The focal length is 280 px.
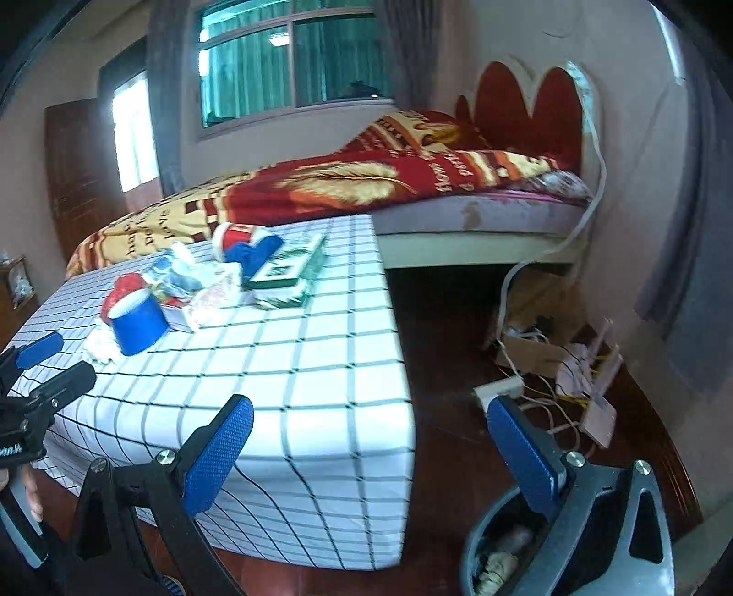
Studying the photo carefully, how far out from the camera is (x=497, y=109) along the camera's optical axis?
3.328ft

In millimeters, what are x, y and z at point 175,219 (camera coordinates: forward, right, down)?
(601, -529, -264)

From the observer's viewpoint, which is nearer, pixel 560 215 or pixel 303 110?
pixel 560 215

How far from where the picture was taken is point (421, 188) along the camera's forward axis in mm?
613

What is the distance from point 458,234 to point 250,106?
1.997m

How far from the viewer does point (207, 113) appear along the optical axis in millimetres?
1527

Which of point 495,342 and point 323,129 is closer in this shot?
point 495,342

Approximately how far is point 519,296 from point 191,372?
37.17 inches

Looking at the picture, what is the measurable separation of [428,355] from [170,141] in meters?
2.343

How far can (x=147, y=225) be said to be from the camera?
0.602 m

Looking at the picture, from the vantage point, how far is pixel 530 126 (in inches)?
31.57

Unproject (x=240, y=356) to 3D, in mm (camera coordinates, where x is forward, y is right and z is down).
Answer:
(235, -117, 36)

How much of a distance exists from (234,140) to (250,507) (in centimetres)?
227.7

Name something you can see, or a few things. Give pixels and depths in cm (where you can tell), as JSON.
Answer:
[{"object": "blue cup", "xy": [138, 328], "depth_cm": 24.3}, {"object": "bin", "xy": [504, 550]}, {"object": "cardboard box", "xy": [532, 353], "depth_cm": 69.3}, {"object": "green-and-white box", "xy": [287, 271], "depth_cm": 28.8}, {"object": "red bag", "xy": [122, 289]}, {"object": "red-and-white cup", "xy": [232, 241]}]

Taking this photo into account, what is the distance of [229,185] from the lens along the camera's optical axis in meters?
0.713

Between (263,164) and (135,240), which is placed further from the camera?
(263,164)

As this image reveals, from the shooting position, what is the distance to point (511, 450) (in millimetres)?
81

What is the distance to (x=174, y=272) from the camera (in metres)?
0.248
